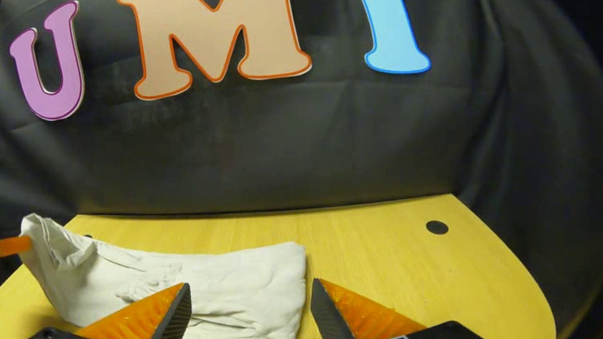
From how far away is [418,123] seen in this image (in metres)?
0.547

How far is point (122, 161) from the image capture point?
1.619 feet

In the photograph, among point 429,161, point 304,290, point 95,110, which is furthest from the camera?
point 429,161

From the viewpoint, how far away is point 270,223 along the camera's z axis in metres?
0.578

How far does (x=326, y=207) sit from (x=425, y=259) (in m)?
0.290

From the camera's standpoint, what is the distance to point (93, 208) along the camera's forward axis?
1.779ft

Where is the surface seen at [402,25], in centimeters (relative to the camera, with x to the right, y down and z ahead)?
(24.9, -36.1, 45.7)

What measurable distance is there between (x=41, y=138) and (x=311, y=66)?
71.0cm

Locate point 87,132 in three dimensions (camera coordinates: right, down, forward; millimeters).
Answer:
(-494, -110, 436)

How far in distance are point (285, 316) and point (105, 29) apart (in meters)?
0.683

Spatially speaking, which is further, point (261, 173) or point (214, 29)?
point (261, 173)

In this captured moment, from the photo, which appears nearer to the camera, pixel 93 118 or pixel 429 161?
pixel 93 118

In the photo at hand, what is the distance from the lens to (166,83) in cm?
43.3

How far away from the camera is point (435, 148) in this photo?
22.78 inches

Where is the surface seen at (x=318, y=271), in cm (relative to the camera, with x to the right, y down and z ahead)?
(3.8, 20.5, 42.3)

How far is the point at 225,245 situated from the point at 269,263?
0.161 meters

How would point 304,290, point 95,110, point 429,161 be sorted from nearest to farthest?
point 304,290, point 95,110, point 429,161

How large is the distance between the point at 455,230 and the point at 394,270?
0.212 m

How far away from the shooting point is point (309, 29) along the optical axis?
449 millimetres

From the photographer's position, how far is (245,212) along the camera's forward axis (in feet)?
2.042

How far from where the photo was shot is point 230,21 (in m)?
0.406

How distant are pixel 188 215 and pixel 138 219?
0.151 m
